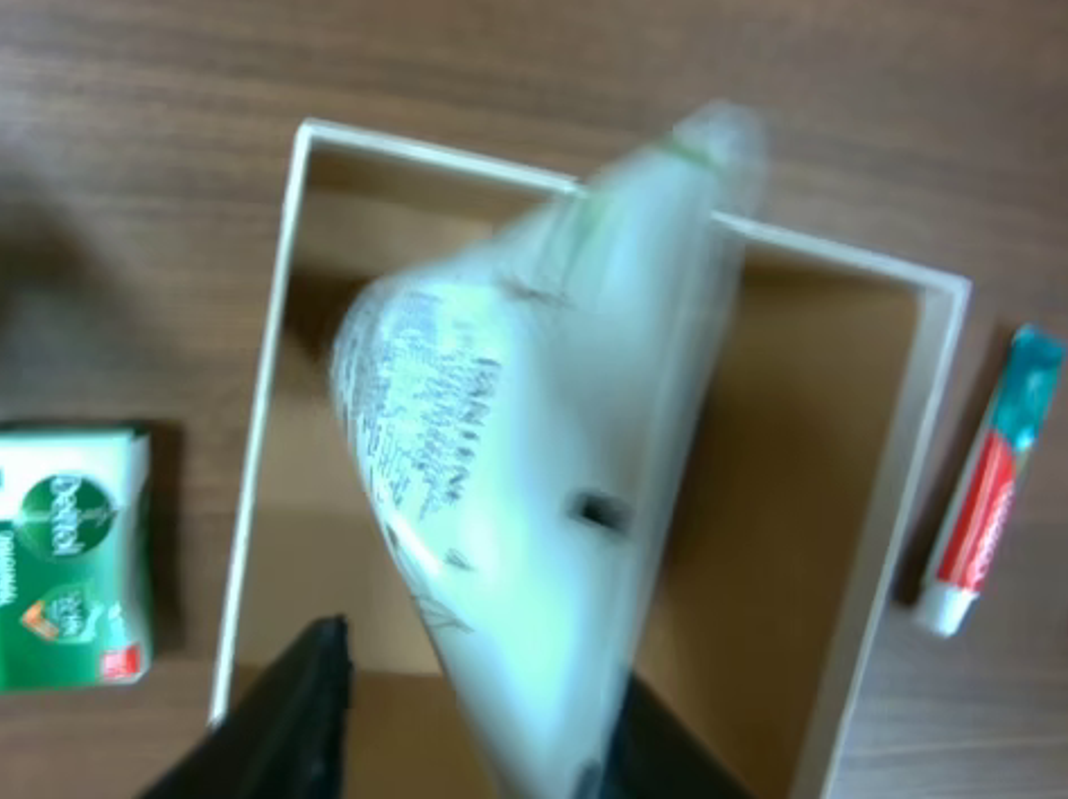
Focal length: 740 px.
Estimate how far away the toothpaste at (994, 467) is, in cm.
33.8
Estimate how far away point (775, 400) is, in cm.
27.2
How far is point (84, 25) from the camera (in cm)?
23.4
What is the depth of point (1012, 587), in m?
0.362
